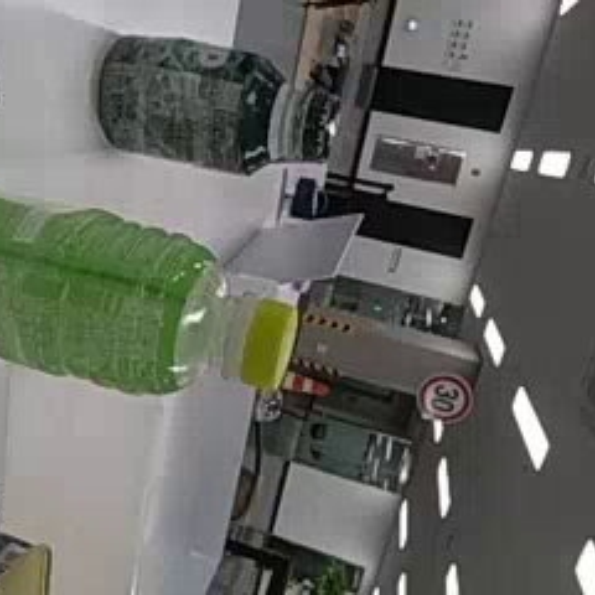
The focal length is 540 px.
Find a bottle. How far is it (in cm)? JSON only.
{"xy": [83, 293], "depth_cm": 16.8}
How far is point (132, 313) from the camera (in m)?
0.17
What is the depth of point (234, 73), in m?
0.28
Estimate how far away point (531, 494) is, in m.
4.66
